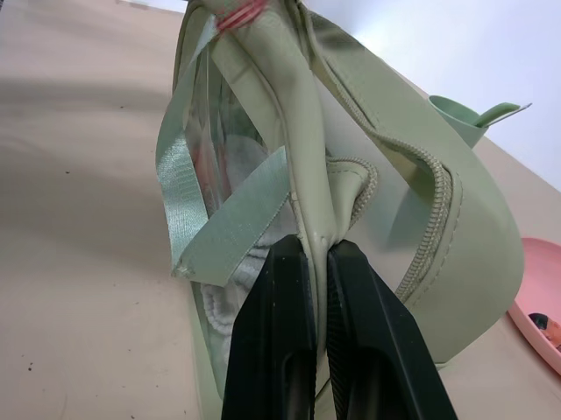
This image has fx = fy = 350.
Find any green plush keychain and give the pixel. I can't see the green plush keychain here.
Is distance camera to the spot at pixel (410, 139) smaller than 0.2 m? Yep.
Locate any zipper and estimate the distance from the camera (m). (438, 200), 0.092 m
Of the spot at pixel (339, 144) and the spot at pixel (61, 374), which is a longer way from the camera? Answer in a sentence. I think the spot at pixel (61, 374).
